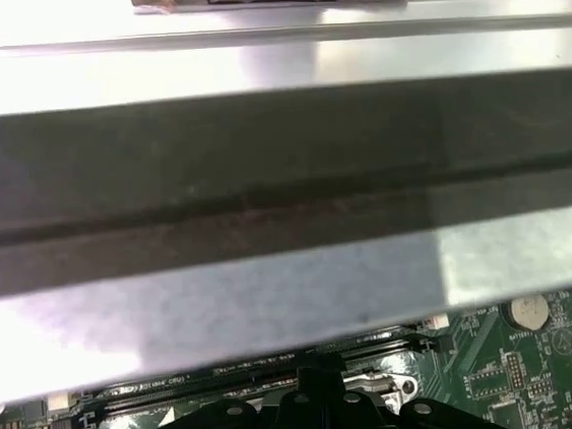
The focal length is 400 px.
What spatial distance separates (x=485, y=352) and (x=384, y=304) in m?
0.097

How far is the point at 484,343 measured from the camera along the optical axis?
7.45 inches

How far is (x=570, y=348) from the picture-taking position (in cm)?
19.5

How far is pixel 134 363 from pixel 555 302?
19.9 centimetres

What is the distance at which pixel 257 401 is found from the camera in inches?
6.71

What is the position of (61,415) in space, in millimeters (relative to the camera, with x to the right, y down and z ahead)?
(-81, 72, 144)

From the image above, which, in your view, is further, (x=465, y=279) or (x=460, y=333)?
(x=460, y=333)

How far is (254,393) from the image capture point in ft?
0.554

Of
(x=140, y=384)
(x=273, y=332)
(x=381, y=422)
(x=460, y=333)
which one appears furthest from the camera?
(x=460, y=333)

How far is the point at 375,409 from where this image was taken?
0.106 meters

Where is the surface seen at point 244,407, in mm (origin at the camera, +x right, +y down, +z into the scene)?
(-11, 51, 107)

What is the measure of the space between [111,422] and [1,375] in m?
0.065

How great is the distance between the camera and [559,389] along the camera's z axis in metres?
0.191

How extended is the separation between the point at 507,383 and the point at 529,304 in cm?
3.9

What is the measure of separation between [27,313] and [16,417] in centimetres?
7.4

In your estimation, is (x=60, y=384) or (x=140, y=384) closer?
(x=60, y=384)

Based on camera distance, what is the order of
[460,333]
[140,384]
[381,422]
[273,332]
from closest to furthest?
[381,422], [273,332], [140,384], [460,333]

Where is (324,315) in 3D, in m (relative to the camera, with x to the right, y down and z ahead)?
(0.012, 0.031, 0.123)

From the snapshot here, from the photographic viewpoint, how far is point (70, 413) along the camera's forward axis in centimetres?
14.5

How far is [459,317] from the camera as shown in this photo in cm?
19.0

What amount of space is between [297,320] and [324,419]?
2.9 cm

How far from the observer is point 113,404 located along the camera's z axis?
6.34 inches

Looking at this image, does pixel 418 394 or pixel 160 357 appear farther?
pixel 418 394
